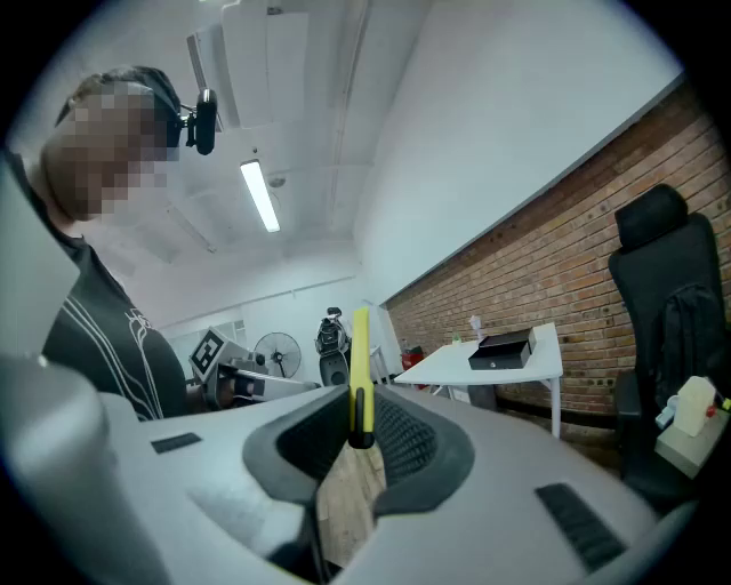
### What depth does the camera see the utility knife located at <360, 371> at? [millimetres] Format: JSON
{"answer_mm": 113}

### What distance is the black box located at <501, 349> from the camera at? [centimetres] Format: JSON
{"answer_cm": 61.9}

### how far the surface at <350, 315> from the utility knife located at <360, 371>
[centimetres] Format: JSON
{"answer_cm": 279.2}

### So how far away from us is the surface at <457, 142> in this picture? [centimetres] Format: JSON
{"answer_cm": 86.4}

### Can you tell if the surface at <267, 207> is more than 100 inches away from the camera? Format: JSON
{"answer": false}

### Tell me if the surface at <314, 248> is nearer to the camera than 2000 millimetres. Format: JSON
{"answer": false}

